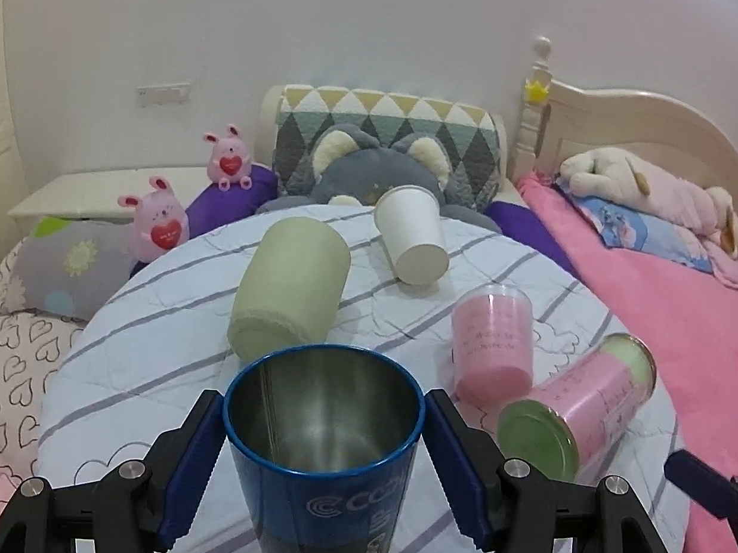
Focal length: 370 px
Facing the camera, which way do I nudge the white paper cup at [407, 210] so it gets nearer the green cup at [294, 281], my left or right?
Right
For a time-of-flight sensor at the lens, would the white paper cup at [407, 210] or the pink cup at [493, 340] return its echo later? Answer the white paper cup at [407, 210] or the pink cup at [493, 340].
The white paper cup
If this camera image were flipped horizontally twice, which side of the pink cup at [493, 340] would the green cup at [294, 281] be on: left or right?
Left
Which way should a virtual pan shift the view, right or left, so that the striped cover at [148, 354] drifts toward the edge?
Right
